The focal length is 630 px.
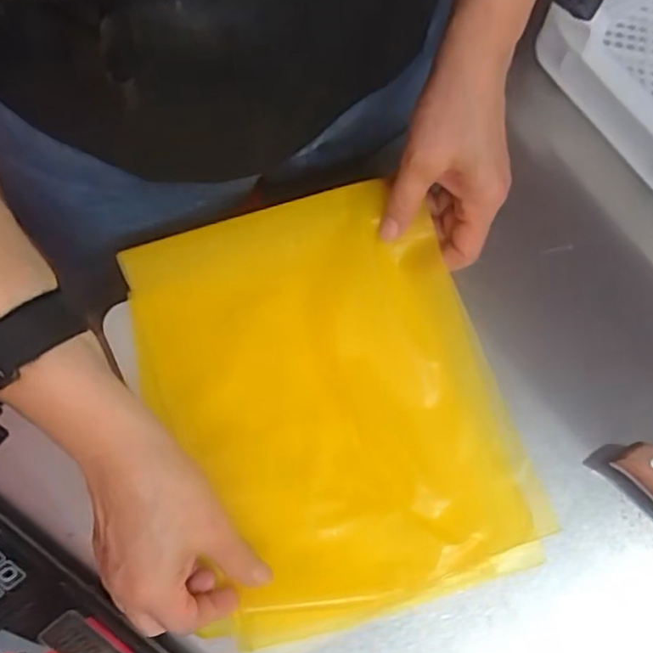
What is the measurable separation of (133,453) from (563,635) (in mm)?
323

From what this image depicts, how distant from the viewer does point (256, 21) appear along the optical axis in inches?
12.98

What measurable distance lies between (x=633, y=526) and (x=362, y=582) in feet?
0.67

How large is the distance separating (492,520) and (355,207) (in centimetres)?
22.9

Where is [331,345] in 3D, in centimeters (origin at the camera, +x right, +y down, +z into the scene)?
(0.4, 1.6, 43.1)

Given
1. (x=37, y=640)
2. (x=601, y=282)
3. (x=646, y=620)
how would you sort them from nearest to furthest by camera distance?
(x=37, y=640)
(x=646, y=620)
(x=601, y=282)

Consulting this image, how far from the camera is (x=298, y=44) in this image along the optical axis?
0.36 metres

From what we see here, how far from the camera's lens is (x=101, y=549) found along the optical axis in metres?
0.33

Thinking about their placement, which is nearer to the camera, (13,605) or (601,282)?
(13,605)

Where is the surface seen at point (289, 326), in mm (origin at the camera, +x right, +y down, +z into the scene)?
(-24, 3, 431)

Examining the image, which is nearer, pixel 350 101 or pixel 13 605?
pixel 13 605

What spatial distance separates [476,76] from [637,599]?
1.170ft

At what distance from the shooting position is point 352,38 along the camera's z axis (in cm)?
37.3

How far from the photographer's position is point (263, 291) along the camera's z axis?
440 mm

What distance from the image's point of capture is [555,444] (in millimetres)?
464

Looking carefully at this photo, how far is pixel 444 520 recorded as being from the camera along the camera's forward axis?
0.39 m

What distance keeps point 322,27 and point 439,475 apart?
0.859ft

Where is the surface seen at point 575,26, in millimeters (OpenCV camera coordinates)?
(186, -214, 507)

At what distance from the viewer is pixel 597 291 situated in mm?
496

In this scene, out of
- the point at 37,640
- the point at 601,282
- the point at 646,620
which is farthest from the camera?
the point at 601,282

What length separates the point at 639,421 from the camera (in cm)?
45.1

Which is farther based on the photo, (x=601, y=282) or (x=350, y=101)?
(x=601, y=282)

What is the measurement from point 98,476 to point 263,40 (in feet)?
0.75
